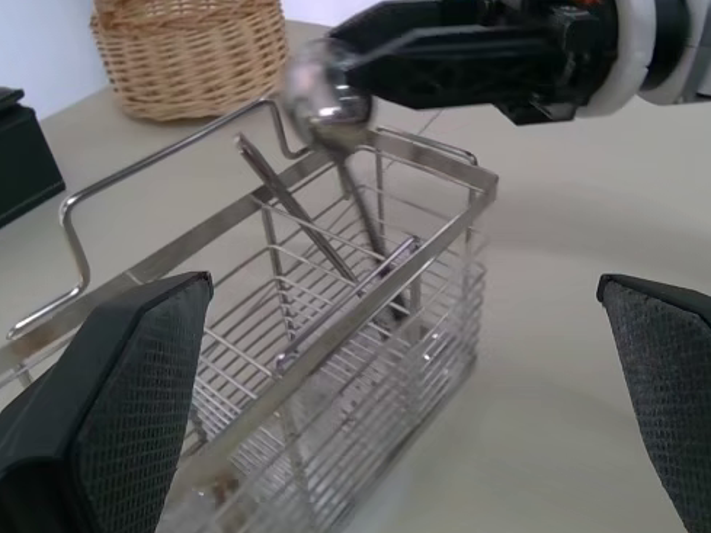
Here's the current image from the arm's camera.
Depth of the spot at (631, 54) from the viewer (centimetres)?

It's roughly 20.7 centimetres from the lens.

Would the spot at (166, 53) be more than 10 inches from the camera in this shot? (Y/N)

Y

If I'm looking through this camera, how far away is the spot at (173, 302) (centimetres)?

Its depth is about 8.6 centimetres.

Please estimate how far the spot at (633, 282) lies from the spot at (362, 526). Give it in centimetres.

approx 21.9 centimetres

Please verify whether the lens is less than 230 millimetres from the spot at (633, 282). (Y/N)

Y

